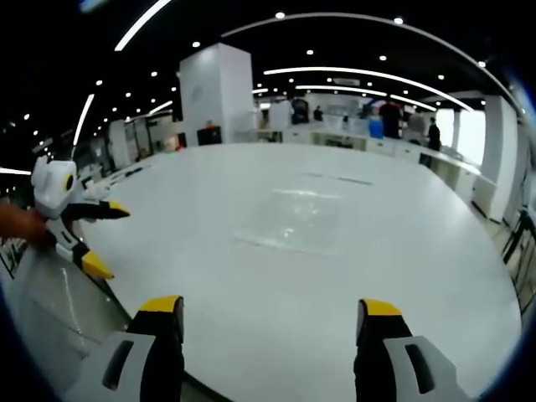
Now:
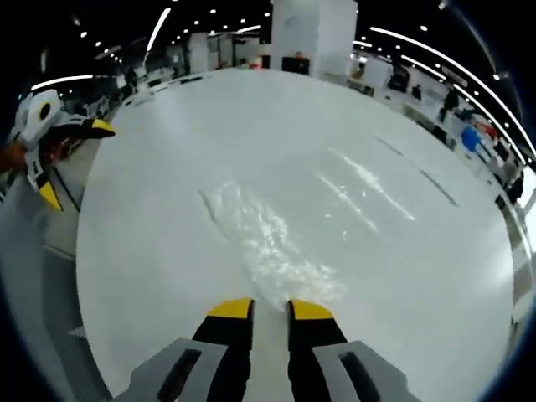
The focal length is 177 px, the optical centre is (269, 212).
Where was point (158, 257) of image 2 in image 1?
[204, 261]
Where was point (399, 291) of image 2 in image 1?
[356, 243]
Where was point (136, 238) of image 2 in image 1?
[173, 256]
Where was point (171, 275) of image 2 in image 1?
[221, 267]
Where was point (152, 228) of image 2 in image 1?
[186, 247]
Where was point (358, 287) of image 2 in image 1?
[332, 245]
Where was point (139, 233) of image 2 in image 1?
[175, 252]
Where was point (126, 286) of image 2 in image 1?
[180, 286]
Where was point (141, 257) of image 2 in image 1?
[186, 265]
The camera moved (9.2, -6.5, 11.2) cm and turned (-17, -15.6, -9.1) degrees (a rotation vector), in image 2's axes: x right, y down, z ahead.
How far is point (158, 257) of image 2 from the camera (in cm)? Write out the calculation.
Match in image 1: (204, 261)
Lens distortion: too large to triangulate
Depth by eye ≈ 16.4 cm
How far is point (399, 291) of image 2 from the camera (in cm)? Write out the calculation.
Match in image 1: (356, 243)
Lens distortion: too large to triangulate
Depth by eye ≈ 11.4 cm
